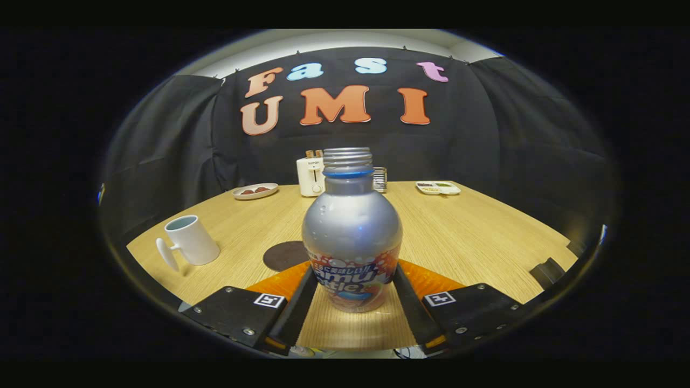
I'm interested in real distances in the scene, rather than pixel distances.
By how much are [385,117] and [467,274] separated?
2.639 ft

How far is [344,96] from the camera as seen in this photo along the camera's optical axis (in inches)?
28.49

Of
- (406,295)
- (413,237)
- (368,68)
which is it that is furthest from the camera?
(368,68)

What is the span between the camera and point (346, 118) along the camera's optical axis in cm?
76.8

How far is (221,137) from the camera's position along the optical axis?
2.584 feet

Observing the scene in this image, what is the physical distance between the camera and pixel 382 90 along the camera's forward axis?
0.693 meters

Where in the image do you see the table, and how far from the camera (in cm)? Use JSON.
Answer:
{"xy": [474, 231], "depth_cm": 28.1}

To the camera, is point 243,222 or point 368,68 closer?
point 243,222

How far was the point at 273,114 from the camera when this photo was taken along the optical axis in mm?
778

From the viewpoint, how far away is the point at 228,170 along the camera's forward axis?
87.6 cm

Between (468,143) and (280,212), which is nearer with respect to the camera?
(280,212)

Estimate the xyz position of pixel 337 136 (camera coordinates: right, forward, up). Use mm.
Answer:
(-64, 804, 343)

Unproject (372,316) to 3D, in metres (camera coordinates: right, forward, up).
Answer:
(0.023, 0.136, -0.142)

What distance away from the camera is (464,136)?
0.702 metres

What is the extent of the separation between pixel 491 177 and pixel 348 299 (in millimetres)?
1027

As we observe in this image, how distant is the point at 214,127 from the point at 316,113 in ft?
2.223

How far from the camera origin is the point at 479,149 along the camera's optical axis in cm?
69.7

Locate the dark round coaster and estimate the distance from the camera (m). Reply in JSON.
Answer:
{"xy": [285, 255], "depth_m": 0.261}

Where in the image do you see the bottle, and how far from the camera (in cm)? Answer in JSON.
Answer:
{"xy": [351, 237], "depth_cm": 9.1}

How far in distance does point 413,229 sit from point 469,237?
0.118 meters

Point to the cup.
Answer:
[190, 239]
